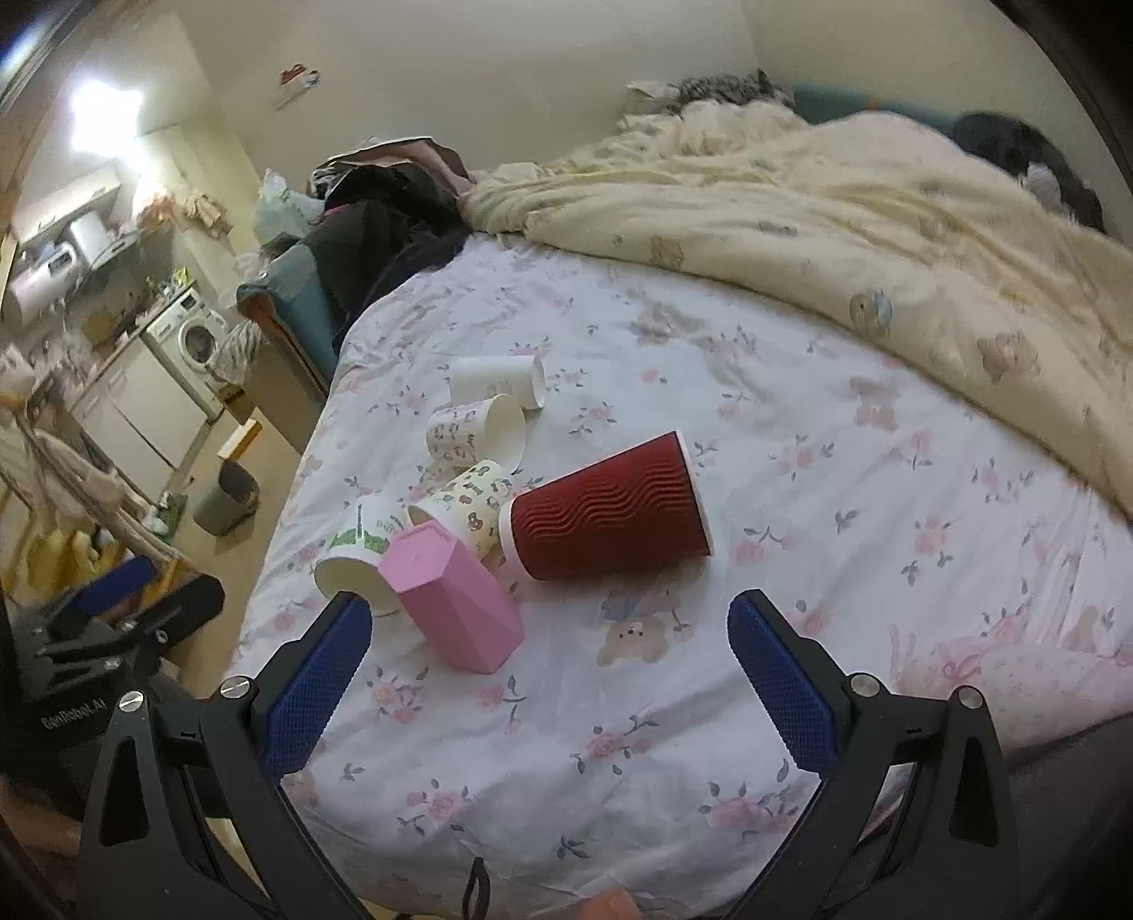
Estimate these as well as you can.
(1) Please check if the red ribbed cup located at column 631, row 512's width goes beyond 4 inches. Write 1 for yes and 0 for no.
Solution: 0
(2) How far would I have to move to get from the pink hexagonal cup located at column 450, row 595 to the green-print cup located at column 348, row 567 in a straight line? No need to be exact. Reply in plain English.
Solution: Somewhere around 4 inches.
(3) Which of the two, the cream quilt located at column 867, row 221 or the pink hexagonal cup located at column 450, row 595, is further from the camera? Reply in plain English.
Solution: The cream quilt is deeper.
(4) What is the depth value of the red ribbed cup located at column 631, row 512? No need to be exact. Reply in plain English.
Solution: The red ribbed cup located at column 631, row 512 sits about 10 inches away.
